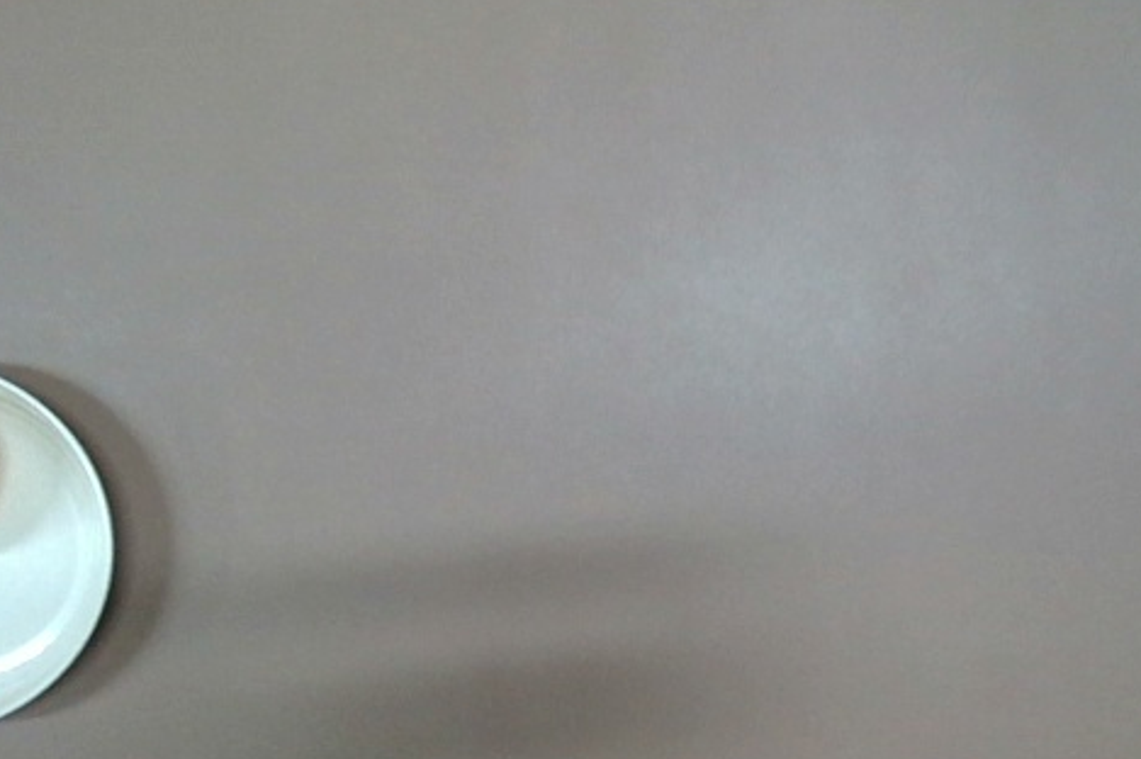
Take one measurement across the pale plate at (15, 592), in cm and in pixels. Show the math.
Actual size ~ 16.3 cm
Edges: (20, 390), (20, 706)
Size in pixels = 706 - 390 = 316 px
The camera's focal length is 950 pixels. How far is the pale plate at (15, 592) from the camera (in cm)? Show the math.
Depth = focal length * actual size / size in pixels = 950 * 16.3 / 316 = 49.0 cm
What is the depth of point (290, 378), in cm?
50.2
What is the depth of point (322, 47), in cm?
49.3
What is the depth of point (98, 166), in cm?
49.2
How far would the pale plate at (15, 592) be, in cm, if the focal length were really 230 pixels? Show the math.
Depth = focal length * actual size / size in pixels = 230 * 16.3 / 316 = 11.9 cm
